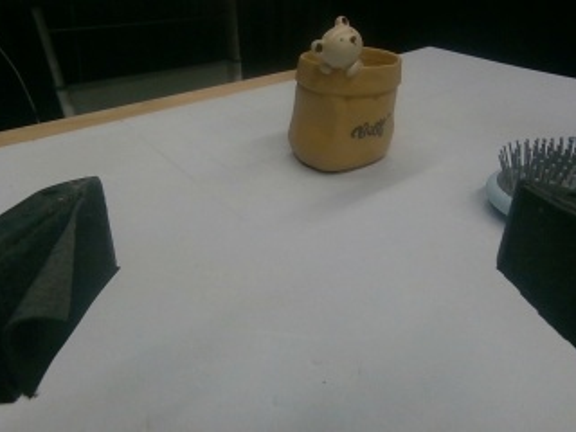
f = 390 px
In this picture, how far from the camera is the tan fabric pouch seen at (344, 112) in millimeters? Answer: 272 mm
How far away does the surface at (278, 76) sit from the point where this was shot in millimeters? Answer: 530 mm
Judging from the image, how far is the surface at (206, 407) from the tan fabric pouch seen at (344, 112) in millimeters? Answer: 204 mm
The surface at (54, 384) is less than 70 mm from camera, true? Answer: no
How far from the camera would you say the surface at (72, 119) is in millimeters? Answer: 407 mm
From the camera, how far is the surface at (206, 407) in millimeters? Answer: 148 mm
What's the length of the vector from the surface at (72, 119) to the surface at (54, 384) in millimeters? Answer: 331 mm
